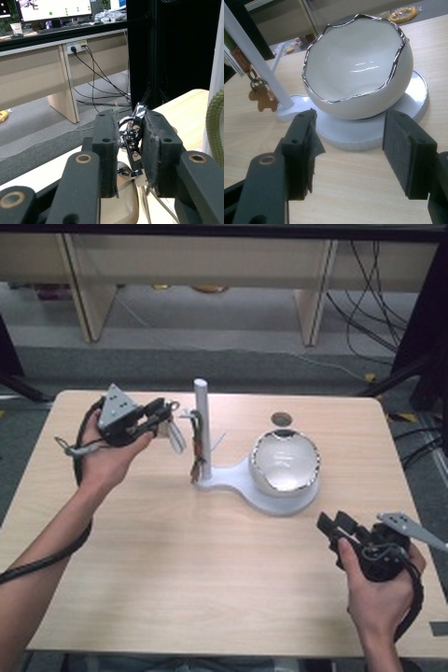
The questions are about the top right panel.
Question: Which one is more distant from the lens: the surface at (347, 174) or the brown bear-shaped charm at (262, 98)?
Answer: The brown bear-shaped charm at (262, 98), by depth.

Question: What is the distance between the camera and the surface at (273, 107)? A rough figure will do.
Answer: It's roughly 35 cm from the lens.

Question: does the surface at (293, 210) exceed 30 cm in distance from the camera
Answer: No.

